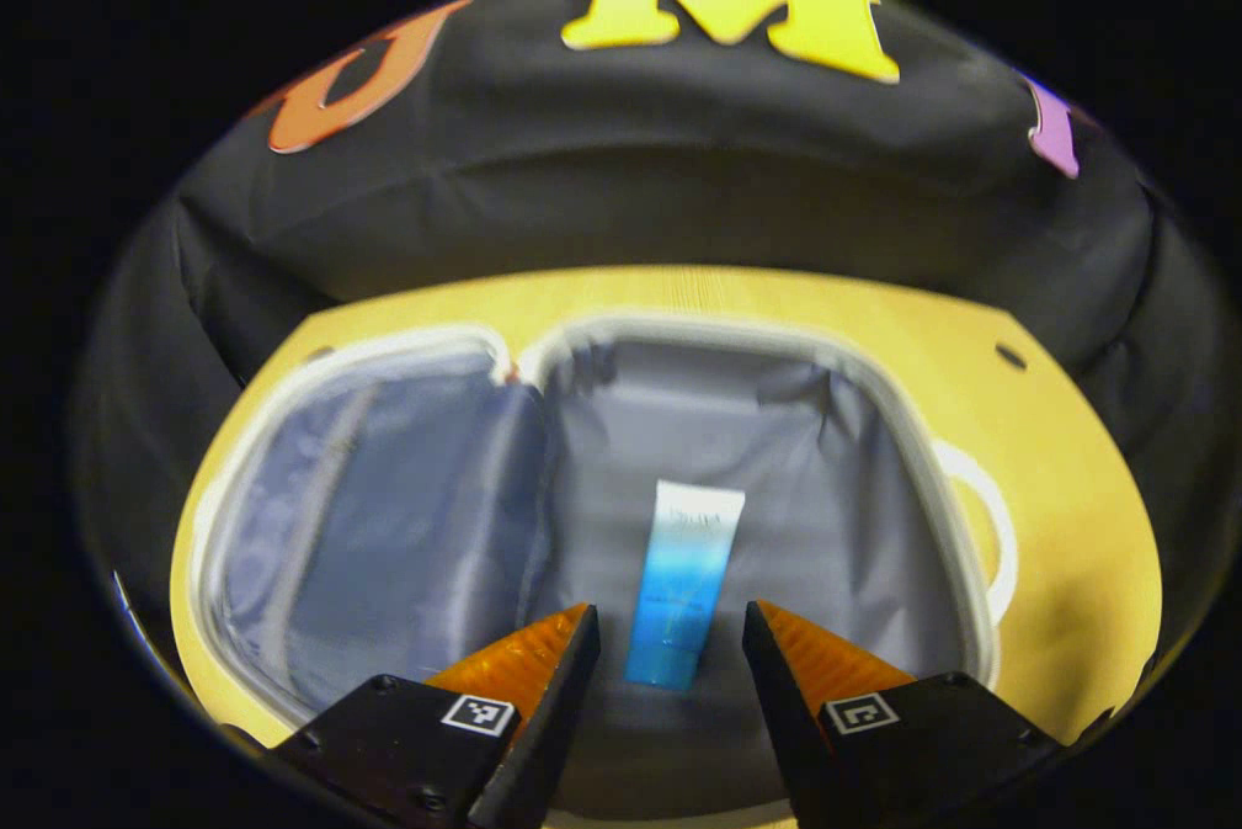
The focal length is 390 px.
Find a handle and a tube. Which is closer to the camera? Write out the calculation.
Handle: at (958, 463), depth: about 26.7 cm
Tube: at (689, 533), depth: about 19.8 cm
Comparison: 19.8 < 26.7
Closer: tube
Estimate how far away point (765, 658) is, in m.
0.108
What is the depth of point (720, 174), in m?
0.309
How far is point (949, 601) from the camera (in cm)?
13.7
